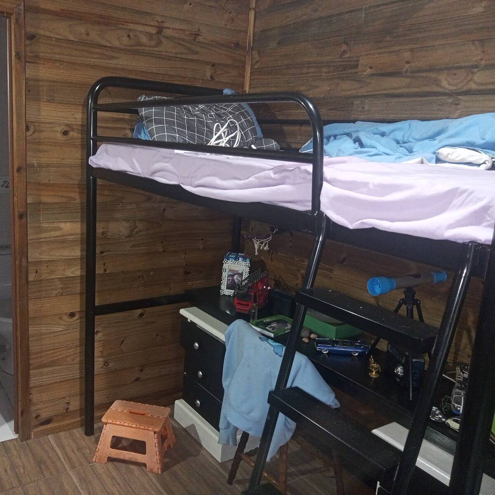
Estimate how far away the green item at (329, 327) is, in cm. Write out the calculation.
Opposite edges: (306, 313), (360, 335)
Physical size ≈ 27.9 cm
Size in pixels = √((360 - 306)² + (335 - 313)²) = 58 px
Focal length ≈ 530 px
Depth = focal length · physical size / size in pixels = 530 · 27.9 / 58 = 254.9 cm
